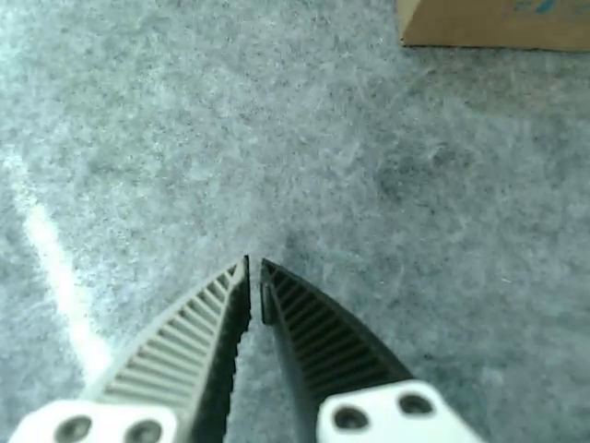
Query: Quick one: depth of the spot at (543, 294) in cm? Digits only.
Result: 16.2
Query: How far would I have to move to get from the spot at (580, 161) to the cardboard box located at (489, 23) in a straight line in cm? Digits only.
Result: 7.1
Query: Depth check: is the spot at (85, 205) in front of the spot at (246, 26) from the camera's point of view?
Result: yes
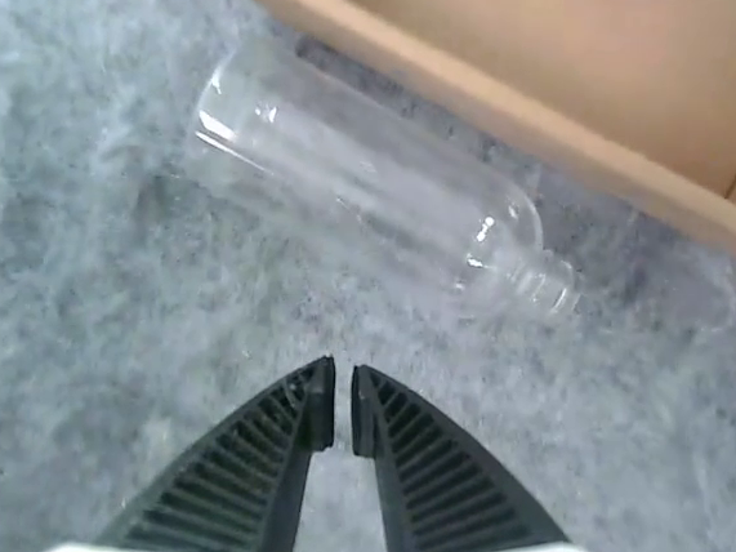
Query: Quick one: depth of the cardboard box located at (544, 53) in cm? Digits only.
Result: 17.8
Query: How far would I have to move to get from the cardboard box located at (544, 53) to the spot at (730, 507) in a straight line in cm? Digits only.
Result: 16.8
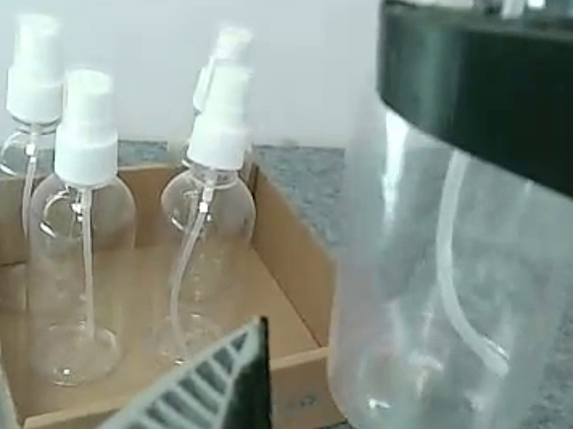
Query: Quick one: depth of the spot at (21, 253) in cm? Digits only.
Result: 38.9
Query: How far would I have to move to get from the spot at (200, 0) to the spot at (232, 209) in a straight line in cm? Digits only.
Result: 22.7
